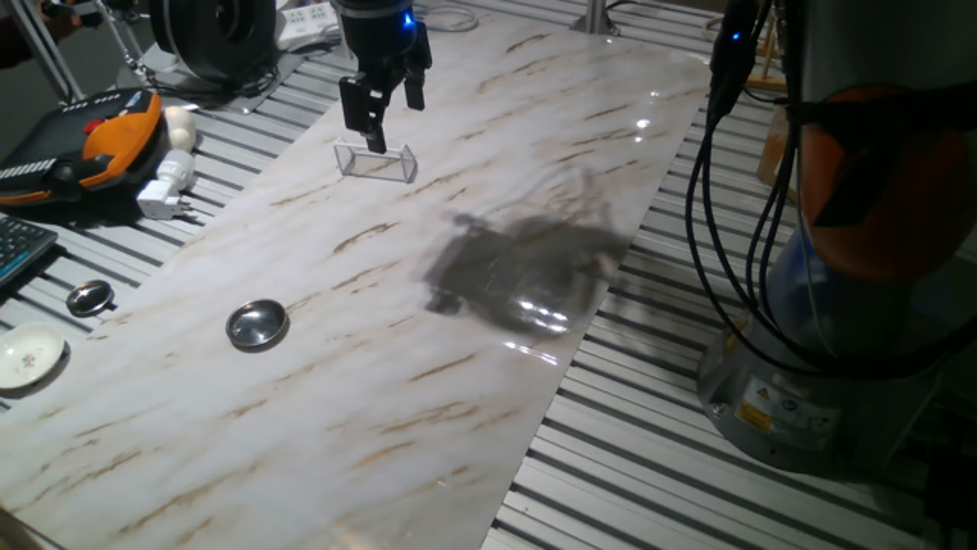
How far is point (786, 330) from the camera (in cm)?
67.7
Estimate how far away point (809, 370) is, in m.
0.676
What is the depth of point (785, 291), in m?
0.685
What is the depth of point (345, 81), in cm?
73.1
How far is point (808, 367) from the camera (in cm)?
67.5
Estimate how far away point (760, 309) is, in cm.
70.2
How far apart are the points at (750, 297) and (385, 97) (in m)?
0.441
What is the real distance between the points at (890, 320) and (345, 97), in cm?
57.8
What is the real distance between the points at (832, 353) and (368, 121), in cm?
52.2
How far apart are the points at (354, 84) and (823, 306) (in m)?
0.512
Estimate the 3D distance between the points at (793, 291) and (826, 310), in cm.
3.5
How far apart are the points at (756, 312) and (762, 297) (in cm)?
1.7
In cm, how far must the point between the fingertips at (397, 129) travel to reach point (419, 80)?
6.3
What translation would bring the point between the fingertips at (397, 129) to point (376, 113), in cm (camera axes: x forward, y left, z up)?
-7.2, 1.4, 0.2
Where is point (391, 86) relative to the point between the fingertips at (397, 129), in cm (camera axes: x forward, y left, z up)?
-7.3, -0.3, 3.2
